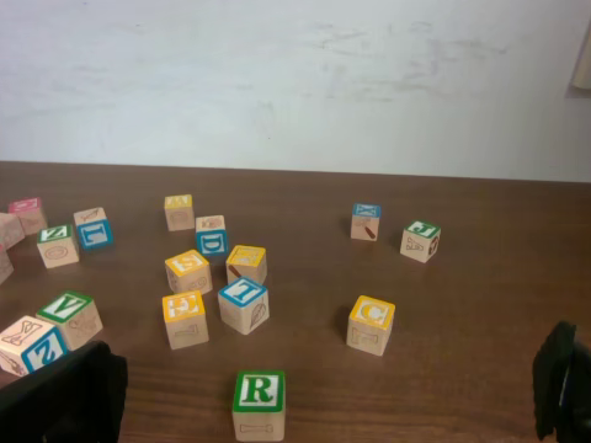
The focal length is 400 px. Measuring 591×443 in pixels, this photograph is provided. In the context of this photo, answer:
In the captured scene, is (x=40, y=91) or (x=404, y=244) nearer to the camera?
(x=404, y=244)

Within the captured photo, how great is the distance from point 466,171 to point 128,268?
0.49 metres

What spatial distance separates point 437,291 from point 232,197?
29.7cm

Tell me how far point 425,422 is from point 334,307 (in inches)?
4.90

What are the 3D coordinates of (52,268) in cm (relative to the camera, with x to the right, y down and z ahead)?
(-24.5, 4.8, 40.9)

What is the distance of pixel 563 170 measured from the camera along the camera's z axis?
0.59 metres

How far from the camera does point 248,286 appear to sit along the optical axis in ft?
1.10

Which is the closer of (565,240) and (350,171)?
(565,240)

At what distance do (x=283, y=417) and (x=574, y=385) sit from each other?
0.20 meters

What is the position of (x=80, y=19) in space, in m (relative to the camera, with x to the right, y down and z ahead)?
(-0.290, -0.273, 0.543)

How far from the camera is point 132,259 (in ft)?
1.39

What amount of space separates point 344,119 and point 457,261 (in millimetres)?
272

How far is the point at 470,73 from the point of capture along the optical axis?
0.54 metres

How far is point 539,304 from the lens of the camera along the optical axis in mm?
361

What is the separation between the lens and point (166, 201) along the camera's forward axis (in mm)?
471

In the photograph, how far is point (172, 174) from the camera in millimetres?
620

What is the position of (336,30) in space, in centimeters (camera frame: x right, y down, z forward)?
(5.5, -25.4, 52.5)

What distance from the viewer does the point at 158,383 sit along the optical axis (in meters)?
0.29

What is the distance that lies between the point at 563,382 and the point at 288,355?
24.9cm

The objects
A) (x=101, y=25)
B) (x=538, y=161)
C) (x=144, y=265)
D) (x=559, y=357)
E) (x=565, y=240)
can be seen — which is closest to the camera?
(x=559, y=357)

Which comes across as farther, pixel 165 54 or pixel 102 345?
pixel 165 54

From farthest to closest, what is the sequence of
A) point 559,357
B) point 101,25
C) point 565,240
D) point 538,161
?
point 538,161 > point 101,25 > point 565,240 > point 559,357

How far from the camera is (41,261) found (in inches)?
16.53
